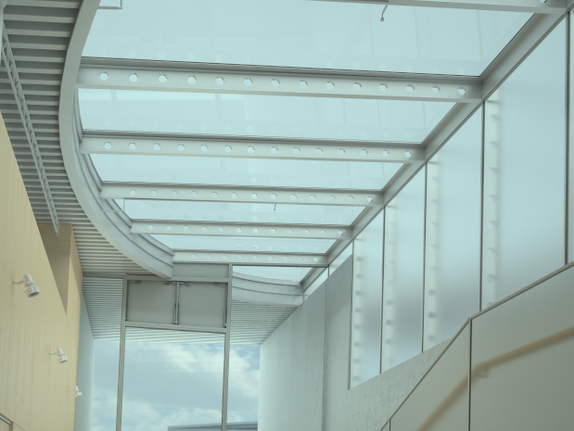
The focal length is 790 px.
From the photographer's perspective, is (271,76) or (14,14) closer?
(14,14)

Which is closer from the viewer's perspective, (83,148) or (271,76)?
(271,76)

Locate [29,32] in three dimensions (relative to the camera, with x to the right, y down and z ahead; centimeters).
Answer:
(-220, -149, 733)

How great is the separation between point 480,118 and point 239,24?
301 cm

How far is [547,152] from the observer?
7.98 meters

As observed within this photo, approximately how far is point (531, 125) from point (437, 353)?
2.84 metres

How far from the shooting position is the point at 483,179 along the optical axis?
932 cm

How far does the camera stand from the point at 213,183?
12.3 meters

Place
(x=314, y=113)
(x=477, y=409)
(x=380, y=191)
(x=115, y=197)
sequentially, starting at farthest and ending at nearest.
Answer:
(x=380, y=191) > (x=115, y=197) > (x=314, y=113) > (x=477, y=409)

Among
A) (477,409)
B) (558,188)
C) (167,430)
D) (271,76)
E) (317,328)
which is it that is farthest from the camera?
(317,328)

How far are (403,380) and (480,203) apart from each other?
2785 mm

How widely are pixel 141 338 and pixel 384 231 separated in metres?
5.11

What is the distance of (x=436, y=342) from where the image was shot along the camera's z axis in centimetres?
992

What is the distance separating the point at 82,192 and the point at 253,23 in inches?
145

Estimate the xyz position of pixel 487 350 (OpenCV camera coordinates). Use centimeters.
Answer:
(123, 81, 489)

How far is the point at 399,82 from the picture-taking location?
953 cm

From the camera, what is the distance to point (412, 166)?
1173 cm

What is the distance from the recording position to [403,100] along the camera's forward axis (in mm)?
10068

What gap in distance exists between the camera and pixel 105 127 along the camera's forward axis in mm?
10318

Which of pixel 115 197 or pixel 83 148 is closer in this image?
pixel 83 148

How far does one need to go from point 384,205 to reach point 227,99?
12.7 ft

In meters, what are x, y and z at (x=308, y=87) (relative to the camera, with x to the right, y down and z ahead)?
(0.22, -1.30, 9.29)

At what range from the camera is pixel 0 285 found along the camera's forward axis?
590 cm
